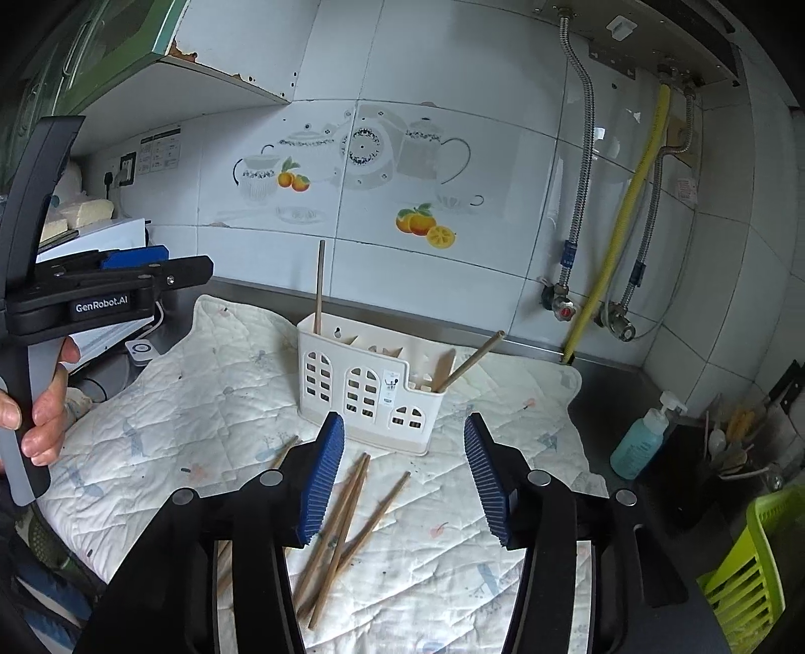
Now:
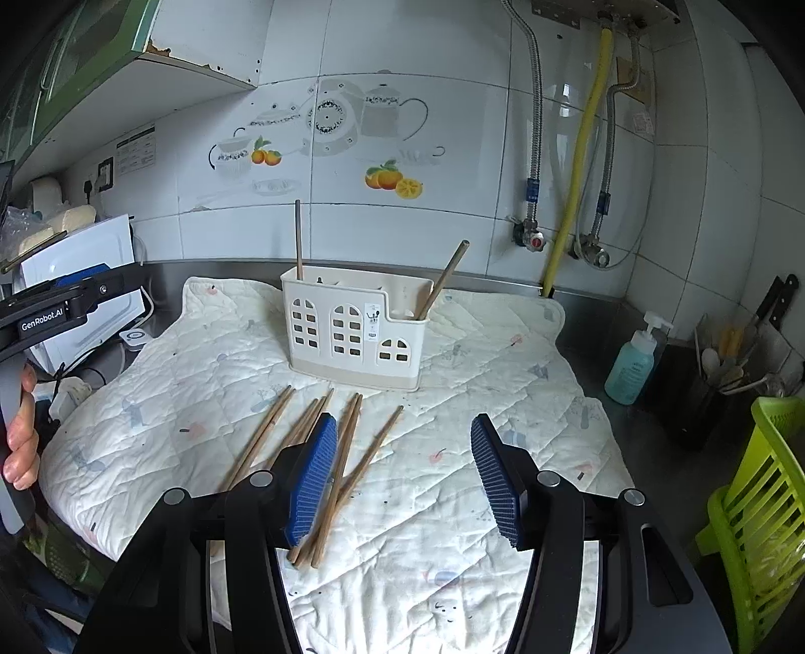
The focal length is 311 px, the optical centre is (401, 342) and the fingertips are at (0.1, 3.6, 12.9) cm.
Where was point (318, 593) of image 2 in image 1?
[313, 650]
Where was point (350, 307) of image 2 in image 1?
[368, 371]
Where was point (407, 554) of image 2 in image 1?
[400, 623]
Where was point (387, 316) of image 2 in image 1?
[405, 385]
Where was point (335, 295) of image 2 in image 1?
[354, 356]
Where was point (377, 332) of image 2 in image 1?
[393, 399]
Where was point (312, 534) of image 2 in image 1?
[312, 594]
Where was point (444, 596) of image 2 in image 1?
out of view
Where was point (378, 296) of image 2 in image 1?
[398, 364]
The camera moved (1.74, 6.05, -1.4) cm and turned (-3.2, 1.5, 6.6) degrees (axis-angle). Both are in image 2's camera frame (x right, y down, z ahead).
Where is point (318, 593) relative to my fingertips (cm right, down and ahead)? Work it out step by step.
In image 1: (313, 650)
Lens distortion: too large to triangulate
Depth ≈ 18.1 cm
Right of the camera ≈ -6.6 cm
Down from the camera ≈ 20.1 cm
From the fingertips = (right, down, depth) − fingertips = (-6.6, 20.1, 18.1) − (0.1, 3.6, 12.9) = (-6.7, 16.5, 5.2) cm
If I closed now, would that point be between the fingertips? no
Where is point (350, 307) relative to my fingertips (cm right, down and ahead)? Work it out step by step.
In image 1: (368, 371)
Lens distortion: small
Without the rotation = (368, 371) rotated by (3.2, -1.5, -6.6) degrees = (362, 358)
Parallax in y = 358 − 307 = 51 px
Pixels from centre = 358 − 342 = 16 px
Depth = (focal length × move down − pixels from centre × move ahead) ÷ parallax = (311 × 6.05 − 16 × (-1.4)) ÷ 51 = (1881.55 − (-22.4)) ÷ 51 = 1903.95 ÷ 51 = 37.3 cm
Right of the camera = (x − centre x) × depth ÷ focal length = (350 − 401) × 37.3 ÷ 311 = -6.1 cm
Down from the camera = (y − centre y) × depth ÷ focal length = (307 − 342) × 37.3 ÷ 311 = -4.2 cm
From the fingertips = (right, down, depth) − fingertips = (-6.1, -4.2, 37.3) − (0.1, 3.6, 12.9) = (-6.2, -7.8, 24.4) cm
If I closed now, would that point be between the fingertips? no
